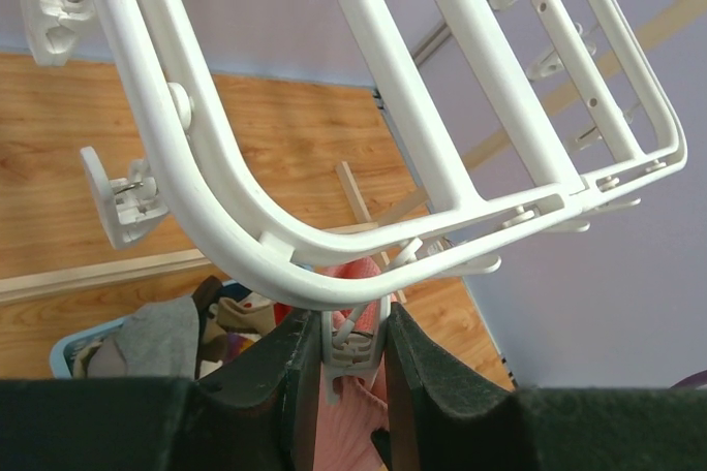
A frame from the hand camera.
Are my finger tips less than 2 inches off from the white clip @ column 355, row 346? yep
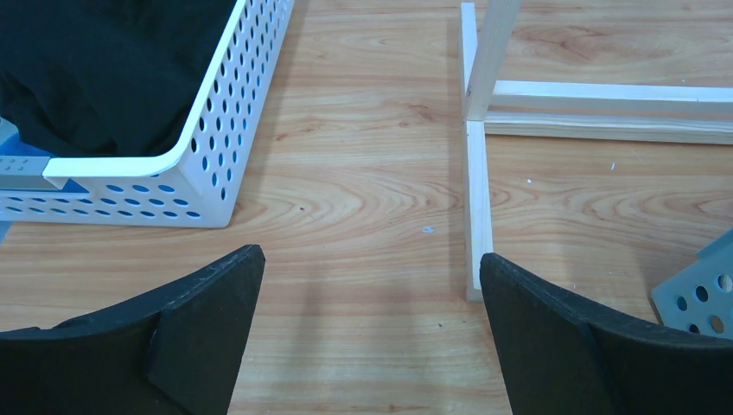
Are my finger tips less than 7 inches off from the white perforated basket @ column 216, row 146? yep
